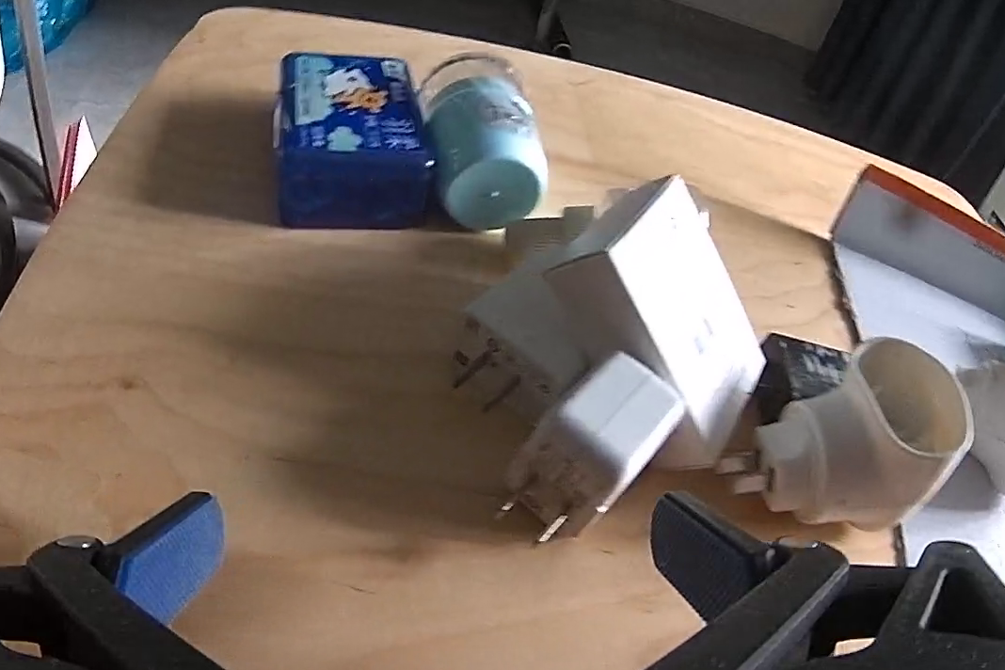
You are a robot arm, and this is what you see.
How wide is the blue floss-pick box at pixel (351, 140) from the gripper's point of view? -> Probably around 5.6 cm.
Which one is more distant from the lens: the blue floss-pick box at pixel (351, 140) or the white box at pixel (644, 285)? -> Looks like the blue floss-pick box.
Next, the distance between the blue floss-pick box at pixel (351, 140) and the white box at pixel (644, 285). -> Best guess: 12.1 cm.
